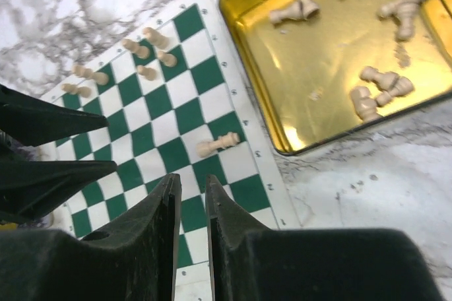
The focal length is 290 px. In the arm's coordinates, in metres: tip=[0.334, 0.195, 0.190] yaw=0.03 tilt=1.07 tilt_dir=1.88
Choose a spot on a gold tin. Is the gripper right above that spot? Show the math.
Gold tin: pixel (304, 57)
Spot straight below the gripper: (270, 180)
Offset right in the image ≈ 0.041 m
Offset up in the image ≈ 0.123 m
Image right, in the arm's axes = (cos(yaw), sin(yaw)) = (cos(0.03), sin(0.03)) = (1.000, 0.030)
Image up, in the arm's axes = (-sin(yaw), cos(yaw)) = (-0.030, 1.000)
Move = offset right · image right + offset up · image up = 0.041 · (1.000, 0.030) + 0.123 · (-0.030, 1.000) = (0.037, 0.124) m
New position = tip + move = (0.334, 0.195) + (0.037, 0.124) = (0.371, 0.319) m
Distance to move = √(0.037² + 0.124²) = 0.129 m
Lined up (within 0.02 m)? 0.129 ≥ 0.02, so no
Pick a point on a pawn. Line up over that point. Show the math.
Pawn: pixel (384, 79)
Spot straight below the gripper: (270, 180)
Offset right in the image ≈ 0.106 m
Offset up in the image ≈ 0.086 m
Image right, in the arm's axes = (cos(yaw), sin(yaw)) = (cos(0.03), sin(0.03)) = (1.000, 0.030)
Image up, in the arm's axes = (-sin(yaw), cos(yaw)) = (-0.030, 1.000)
Move = offset right · image right + offset up · image up = 0.106 · (1.000, 0.030) + 0.086 · (-0.030, 1.000) = (0.103, 0.089) m
New position = tip + move = (0.334, 0.195) + (0.103, 0.089) = (0.437, 0.284) m
Distance to move = √(0.103² + 0.089²) = 0.136 m
Lined up already (within 0.02 m)? 0.136 ≥ 0.02, so no
